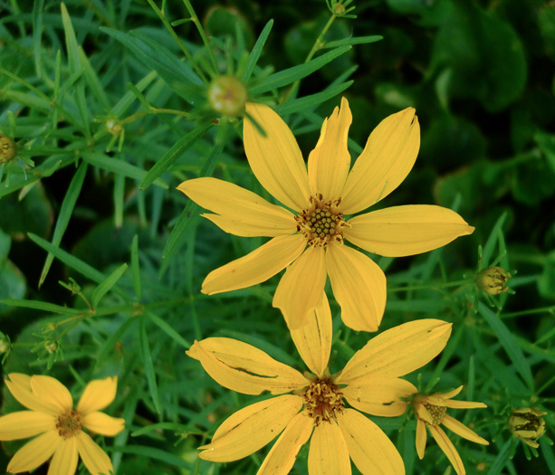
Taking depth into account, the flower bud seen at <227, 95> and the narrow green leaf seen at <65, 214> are 5.3 cm apart.
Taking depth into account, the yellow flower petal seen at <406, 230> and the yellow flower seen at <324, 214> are 1.6 cm apart.
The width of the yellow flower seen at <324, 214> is 4.3 cm.
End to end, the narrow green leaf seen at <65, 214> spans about 2.5 cm.
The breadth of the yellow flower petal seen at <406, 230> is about 0.9 cm.
